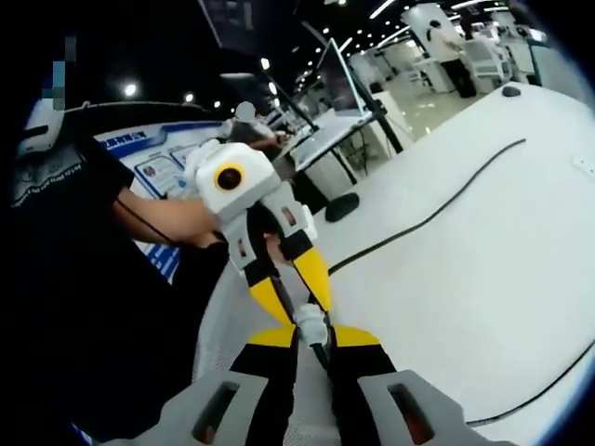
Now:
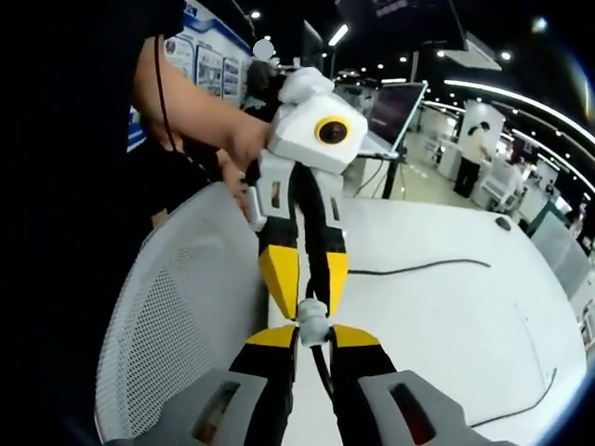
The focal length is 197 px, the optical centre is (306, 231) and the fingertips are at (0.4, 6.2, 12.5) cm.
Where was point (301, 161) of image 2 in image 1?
[246, 206]
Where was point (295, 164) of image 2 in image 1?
[247, 212]
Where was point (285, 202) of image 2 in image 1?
[249, 247]
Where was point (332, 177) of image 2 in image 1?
[276, 192]
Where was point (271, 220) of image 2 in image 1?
[246, 269]
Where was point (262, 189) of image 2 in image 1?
[232, 252]
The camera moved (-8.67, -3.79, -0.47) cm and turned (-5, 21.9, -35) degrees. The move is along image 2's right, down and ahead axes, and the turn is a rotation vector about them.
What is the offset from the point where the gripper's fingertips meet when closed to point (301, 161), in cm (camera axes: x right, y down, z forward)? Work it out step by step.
Same point in image 1: (246, 206)
Lens distortion: small
With the camera's turn undone = (246, 206) rotated by (5, -21.9, 35) degrees = (190, 120)
Parallax in x = 190 - 301 = -111 px
Pixels from centre = 190 - 306 = -116 px
Depth = (focal length * move right - pixels from centre * move ahead) / parallax = (197 * (-8.67) - (-116) * (-0.47)) / (-111) = (-1707.99 - 54.52) / (-111) = -1762.51 / (-111) = 15.9 cm
Right of the camera: about -0.4 cm
Down from the camera: about -5.9 cm
Offset = (right, down, depth) - fingertips = (-0.4, -5.9, 15.9) - (0.4, 6.2, 12.5) = (-0.8, -12.1, 3.4) cm
Is that point where the fingertips would close? no
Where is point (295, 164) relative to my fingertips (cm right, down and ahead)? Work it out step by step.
Same point in image 1: (247, 212)
Lens distortion: small
With the camera's turn undone = (247, 212) rotated by (5, -21.9, 35) degrees = (187, 127)
Parallax in x = 187 - 295 = -108 px
Pixels from centre = 187 - 306 = -119 px
Depth = (focal length * move right - pixels from centre * move ahead) / parallax = (197 * (-8.67) - (-119) * (-0.47)) / (-108) = (-1707.99 - 55.93) / (-108) = -1763.92 / (-108) = 16.3 cm
Right of the camera = (x - centre x) * depth / focal length = (295 - 306) * 16.3 / 197 = -0.9 cm
Down from the camera = (y - centre y) * depth / focal length = (164 - 231) * 16.3 / 197 = -5.5 cm
Offset = (right, down, depth) - fingertips = (-0.9, -5.5, 16.3) - (0.4, 6.2, 12.5) = (-1.3, -11.7, 3.8) cm
Is that point where the fingertips would close? no
